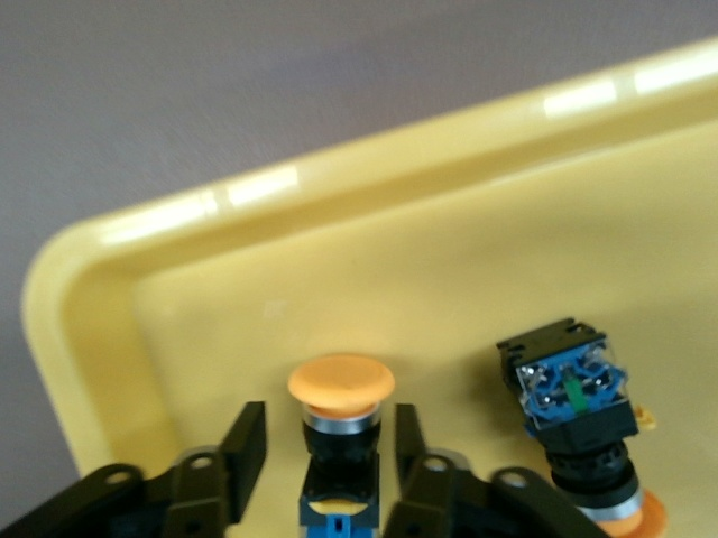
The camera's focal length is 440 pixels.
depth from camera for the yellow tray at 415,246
~0.17 metres.
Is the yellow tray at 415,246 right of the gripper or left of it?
Right.
